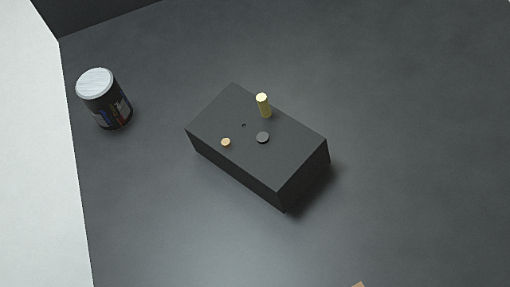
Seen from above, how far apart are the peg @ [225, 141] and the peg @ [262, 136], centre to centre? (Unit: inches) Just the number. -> 2.5
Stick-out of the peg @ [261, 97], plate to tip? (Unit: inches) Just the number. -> 1.9
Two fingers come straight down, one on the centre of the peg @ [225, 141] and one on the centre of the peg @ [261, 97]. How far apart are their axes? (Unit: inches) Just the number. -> 3.4
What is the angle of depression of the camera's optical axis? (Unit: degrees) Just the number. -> 54
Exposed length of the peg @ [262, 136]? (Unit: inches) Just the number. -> 0.3
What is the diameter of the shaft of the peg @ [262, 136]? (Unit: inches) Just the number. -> 0.8
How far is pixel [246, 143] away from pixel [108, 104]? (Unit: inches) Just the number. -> 11.3
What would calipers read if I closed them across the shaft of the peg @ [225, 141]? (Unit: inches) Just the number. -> 0.6
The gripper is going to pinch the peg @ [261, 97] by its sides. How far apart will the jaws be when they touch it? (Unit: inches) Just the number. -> 0.7
